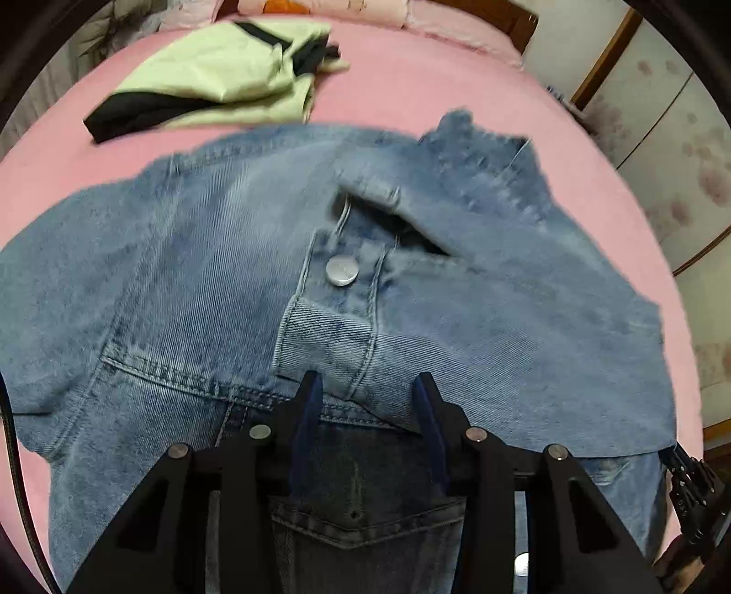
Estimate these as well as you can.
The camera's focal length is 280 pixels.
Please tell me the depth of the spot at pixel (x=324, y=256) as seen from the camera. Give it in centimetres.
14.2 centimetres.
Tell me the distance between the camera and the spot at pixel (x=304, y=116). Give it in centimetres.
20.7 centimetres.
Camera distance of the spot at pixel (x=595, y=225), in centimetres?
28.3 centimetres.
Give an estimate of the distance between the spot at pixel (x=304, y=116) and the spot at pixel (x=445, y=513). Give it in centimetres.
30.6 centimetres.
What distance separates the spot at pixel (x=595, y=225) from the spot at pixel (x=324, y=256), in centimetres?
38.7 centimetres.
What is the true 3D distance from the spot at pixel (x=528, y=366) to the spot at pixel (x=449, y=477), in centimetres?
11.7 centimetres.
